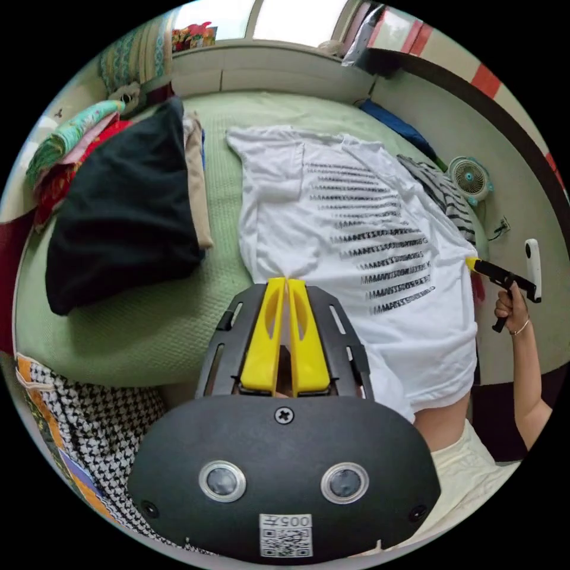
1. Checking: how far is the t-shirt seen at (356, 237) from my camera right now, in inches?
about 10.0 inches
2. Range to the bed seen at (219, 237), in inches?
about 8.9 inches
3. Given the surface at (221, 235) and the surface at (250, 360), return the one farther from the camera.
the surface at (221, 235)
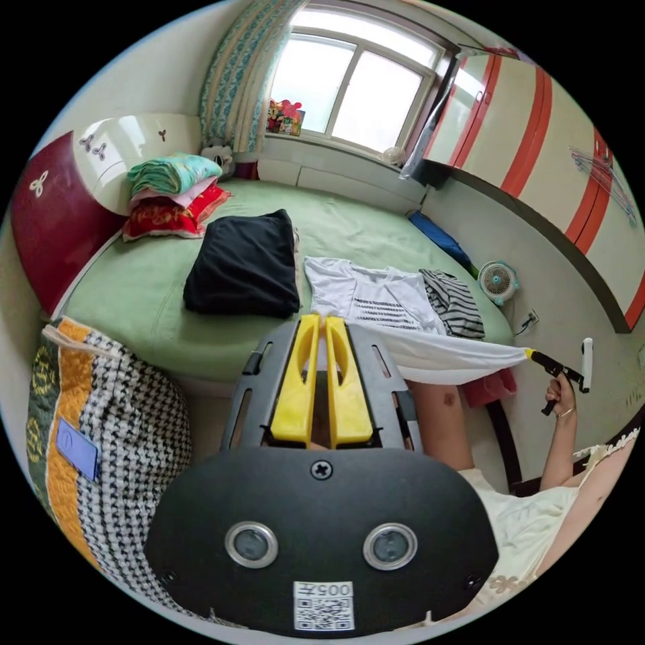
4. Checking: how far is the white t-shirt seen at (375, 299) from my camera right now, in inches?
about 24.1 inches
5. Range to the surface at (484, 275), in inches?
about 39.9 inches
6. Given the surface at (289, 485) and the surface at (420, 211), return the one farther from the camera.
the surface at (420, 211)
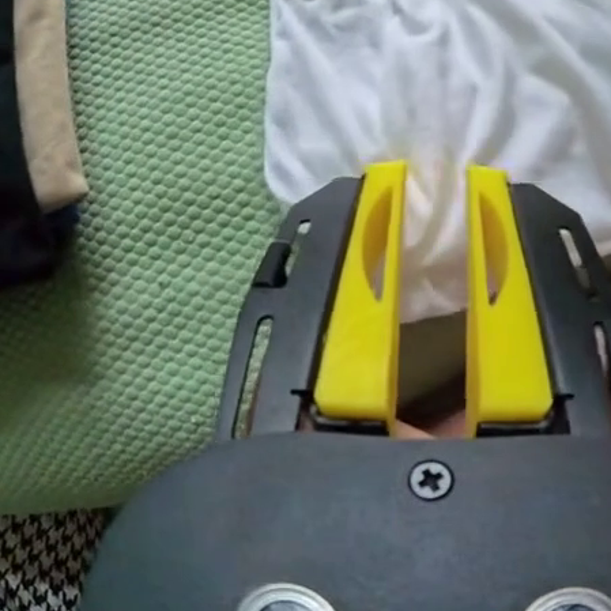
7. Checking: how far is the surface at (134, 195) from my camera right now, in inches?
about 7.4 inches
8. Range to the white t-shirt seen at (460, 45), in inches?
about 6.4 inches
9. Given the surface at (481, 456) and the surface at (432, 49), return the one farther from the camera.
the surface at (432, 49)
